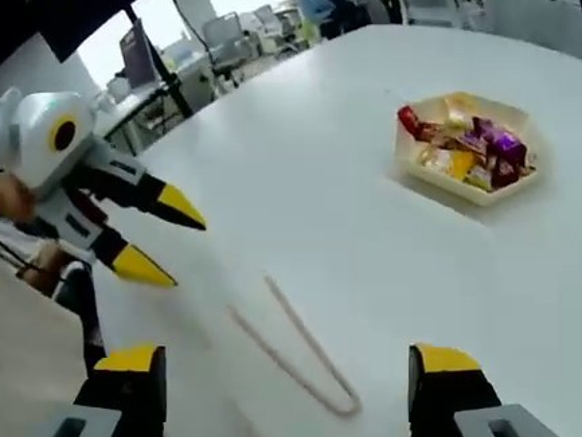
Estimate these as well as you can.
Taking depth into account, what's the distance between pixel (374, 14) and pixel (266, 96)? About 200.3 centimetres.
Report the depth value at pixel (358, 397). About 17.3 centimetres.
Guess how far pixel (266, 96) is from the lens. About 63.6 centimetres.
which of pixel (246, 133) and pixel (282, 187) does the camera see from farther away Pixel (246, 133).
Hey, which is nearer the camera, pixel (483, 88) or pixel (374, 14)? Pixel (483, 88).
